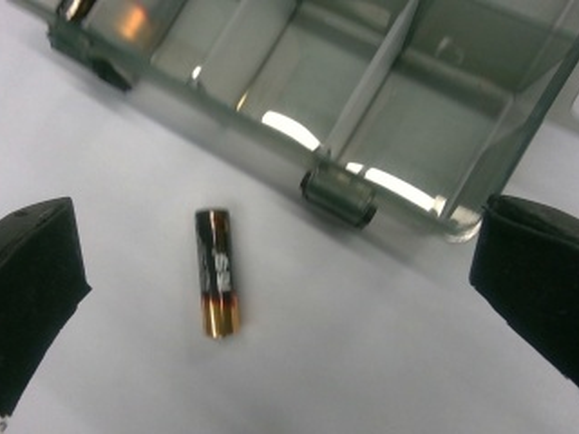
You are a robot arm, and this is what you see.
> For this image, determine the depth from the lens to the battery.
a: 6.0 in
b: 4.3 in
a: 6.0 in
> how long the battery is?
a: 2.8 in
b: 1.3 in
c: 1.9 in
c: 1.9 in
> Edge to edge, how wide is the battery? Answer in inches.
0.5 in
